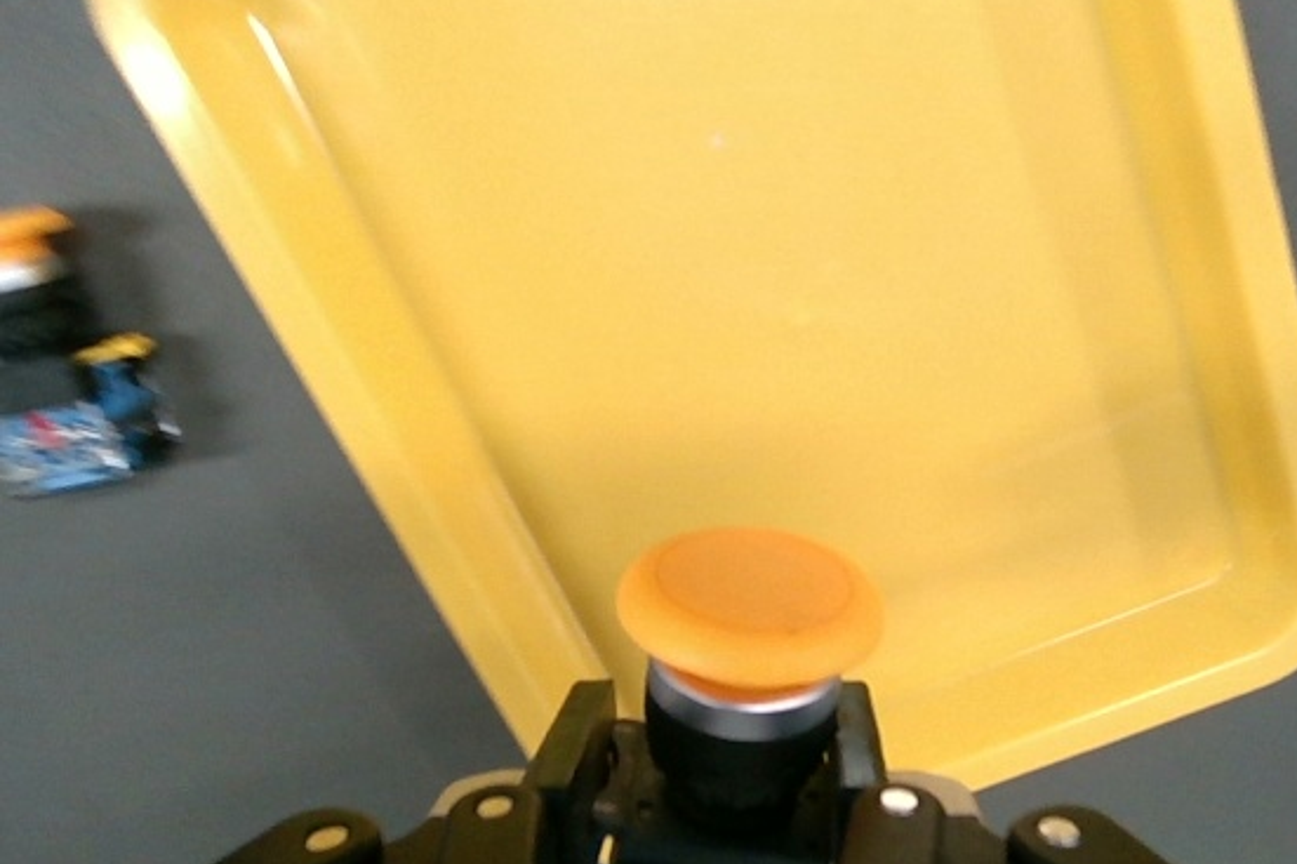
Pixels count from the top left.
### Would carrying the yellow tray at pixel x=655, y=196 to the orange cap at pixel x=740, y=608 move it farther from the camera or closer to the camera? Answer in JSON.
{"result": "closer"}

### relative to the yellow tray at pixel x=655, y=196, is the orange cap at pixel x=740, y=608 down or up in the photo
Answer in JSON.
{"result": "down"}

### In this gripper camera view, is the orange cap at pixel x=740, y=608 too wide to fit between fingers that open to 2 cm? Answer in JSON.
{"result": true}

